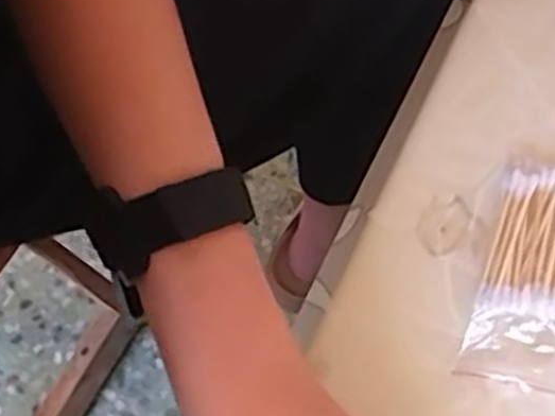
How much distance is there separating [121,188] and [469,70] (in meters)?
0.202

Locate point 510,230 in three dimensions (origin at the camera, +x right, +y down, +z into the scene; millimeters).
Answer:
(105, 10, 357)

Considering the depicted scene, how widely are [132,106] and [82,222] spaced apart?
0.620ft

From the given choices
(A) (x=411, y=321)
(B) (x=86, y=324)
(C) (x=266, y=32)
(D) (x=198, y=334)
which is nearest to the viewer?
(D) (x=198, y=334)

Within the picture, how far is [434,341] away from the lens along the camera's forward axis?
35.0 cm

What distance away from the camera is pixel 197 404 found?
0.286 meters

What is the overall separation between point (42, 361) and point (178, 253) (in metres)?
0.521

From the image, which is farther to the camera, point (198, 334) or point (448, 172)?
point (448, 172)

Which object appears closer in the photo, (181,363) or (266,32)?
(181,363)

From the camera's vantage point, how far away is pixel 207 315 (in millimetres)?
284

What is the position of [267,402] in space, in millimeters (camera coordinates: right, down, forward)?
(-3, 68, 284)

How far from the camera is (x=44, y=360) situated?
755 millimetres

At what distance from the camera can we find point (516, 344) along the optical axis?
1.105ft

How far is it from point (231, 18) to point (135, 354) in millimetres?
411

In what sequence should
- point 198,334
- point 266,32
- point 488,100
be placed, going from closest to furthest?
point 198,334 < point 488,100 < point 266,32

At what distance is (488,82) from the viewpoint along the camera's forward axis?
401 mm

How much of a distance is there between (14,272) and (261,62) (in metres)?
0.431

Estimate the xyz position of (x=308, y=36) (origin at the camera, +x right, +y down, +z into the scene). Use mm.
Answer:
(17, -96, 439)

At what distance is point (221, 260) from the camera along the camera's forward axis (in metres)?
0.288

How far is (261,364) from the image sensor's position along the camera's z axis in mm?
286

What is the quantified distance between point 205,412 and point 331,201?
14.31 inches

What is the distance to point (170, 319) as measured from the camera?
0.287 metres
